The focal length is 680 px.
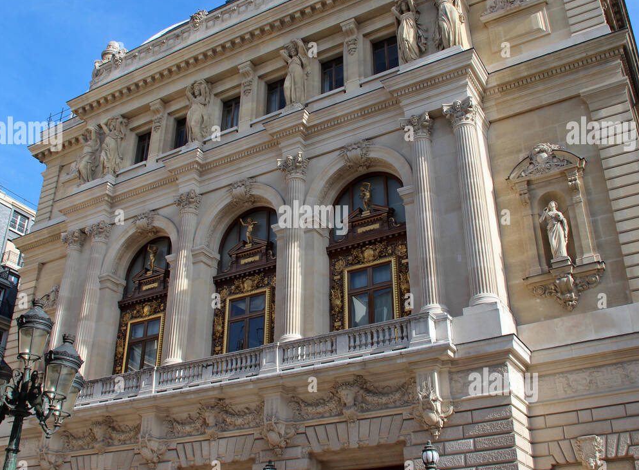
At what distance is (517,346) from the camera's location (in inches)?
678

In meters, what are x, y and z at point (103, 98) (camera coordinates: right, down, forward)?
(-9.95, -6.28, 31.47)

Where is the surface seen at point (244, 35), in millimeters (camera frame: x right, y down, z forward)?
(-3074, -8143, 28008)

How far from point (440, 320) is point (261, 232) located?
9130mm

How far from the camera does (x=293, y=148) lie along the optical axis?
24.4 meters

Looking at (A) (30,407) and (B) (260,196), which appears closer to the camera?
(A) (30,407)

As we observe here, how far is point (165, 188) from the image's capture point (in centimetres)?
2750

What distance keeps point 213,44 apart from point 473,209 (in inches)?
572

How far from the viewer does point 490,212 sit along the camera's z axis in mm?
20156

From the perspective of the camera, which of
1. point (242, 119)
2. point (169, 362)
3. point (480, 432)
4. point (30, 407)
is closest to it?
point (30, 407)

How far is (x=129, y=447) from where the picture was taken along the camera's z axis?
21743mm

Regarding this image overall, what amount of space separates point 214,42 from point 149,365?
13.5 meters

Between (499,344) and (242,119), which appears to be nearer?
(499,344)

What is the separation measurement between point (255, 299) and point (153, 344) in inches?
183

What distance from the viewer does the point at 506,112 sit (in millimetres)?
22102

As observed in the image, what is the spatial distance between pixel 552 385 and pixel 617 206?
535cm

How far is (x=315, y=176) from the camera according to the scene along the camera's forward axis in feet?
78.2

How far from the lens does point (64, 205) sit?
29.5 metres

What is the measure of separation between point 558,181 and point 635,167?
2091 mm

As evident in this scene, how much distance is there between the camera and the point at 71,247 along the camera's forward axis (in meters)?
28.6

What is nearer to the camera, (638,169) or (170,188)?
(638,169)

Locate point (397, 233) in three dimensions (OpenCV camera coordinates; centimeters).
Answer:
(246, -5, 2165)

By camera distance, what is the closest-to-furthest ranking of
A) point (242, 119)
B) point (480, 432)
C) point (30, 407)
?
point (30, 407) < point (480, 432) < point (242, 119)
